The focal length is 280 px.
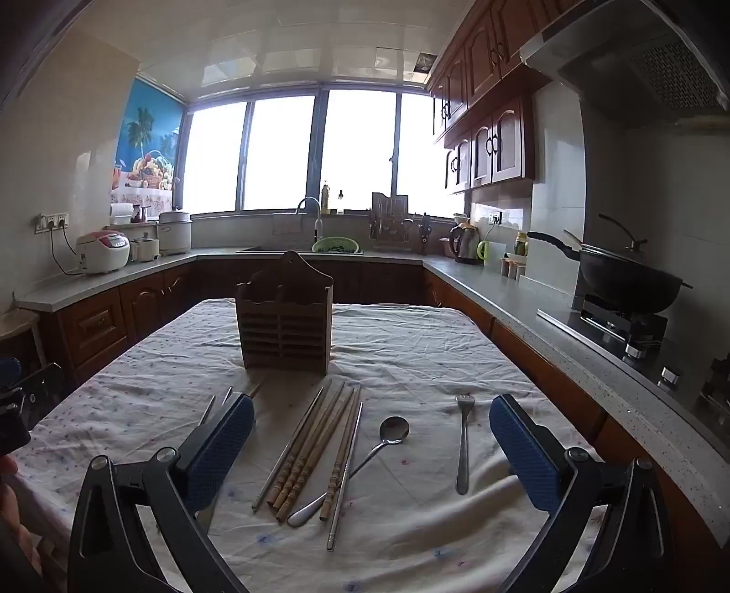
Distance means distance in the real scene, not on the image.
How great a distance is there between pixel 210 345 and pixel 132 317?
930 millimetres

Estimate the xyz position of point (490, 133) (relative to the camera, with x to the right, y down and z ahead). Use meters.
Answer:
(0.628, -0.943, 1.156)

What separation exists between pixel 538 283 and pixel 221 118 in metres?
2.78

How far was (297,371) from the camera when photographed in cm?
43.0

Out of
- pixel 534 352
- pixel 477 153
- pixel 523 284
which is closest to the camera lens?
pixel 534 352

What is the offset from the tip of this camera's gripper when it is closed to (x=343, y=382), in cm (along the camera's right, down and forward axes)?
(-4.2, 6.8, 28.1)

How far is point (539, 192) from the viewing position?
0.90m

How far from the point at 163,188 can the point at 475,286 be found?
8.325ft

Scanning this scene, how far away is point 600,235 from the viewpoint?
65.2cm

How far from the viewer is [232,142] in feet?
6.39

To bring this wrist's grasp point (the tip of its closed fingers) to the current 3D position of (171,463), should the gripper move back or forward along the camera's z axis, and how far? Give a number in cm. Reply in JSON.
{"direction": "back", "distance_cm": 7.6}

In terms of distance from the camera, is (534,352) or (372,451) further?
(534,352)

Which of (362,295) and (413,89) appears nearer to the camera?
(362,295)

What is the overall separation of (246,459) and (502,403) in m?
0.26

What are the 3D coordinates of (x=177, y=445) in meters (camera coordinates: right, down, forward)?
(-0.219, 0.150, 0.237)

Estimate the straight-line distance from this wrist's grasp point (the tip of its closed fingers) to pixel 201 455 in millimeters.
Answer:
84

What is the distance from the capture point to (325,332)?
41.4cm

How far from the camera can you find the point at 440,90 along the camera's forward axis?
5.063 feet

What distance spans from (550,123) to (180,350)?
1.36m

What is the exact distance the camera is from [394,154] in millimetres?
2058

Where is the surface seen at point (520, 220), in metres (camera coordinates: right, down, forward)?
(0.872, -0.542, 1.409)

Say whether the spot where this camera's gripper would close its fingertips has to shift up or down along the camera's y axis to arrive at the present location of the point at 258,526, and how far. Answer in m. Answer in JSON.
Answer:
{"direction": "down", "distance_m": 0.141}

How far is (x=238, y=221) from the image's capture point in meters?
2.01

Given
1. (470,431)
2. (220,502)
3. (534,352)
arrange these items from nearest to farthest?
(220,502), (470,431), (534,352)

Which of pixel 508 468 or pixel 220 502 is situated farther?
pixel 508 468

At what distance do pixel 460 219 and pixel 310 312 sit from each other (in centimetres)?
201.8

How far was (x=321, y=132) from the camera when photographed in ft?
6.50
